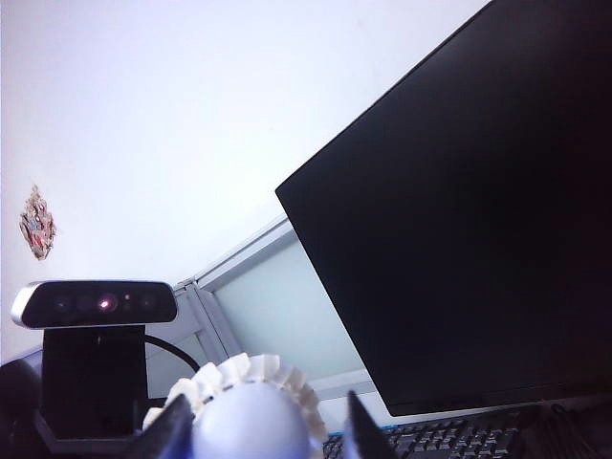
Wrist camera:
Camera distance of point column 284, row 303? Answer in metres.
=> 0.790 metres
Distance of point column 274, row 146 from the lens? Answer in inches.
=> 29.2 inches
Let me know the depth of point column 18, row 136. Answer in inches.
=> 61.3 inches
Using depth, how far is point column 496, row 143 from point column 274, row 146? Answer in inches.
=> 17.2 inches
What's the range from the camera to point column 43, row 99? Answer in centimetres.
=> 135.4 centimetres
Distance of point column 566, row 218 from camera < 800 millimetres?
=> yes
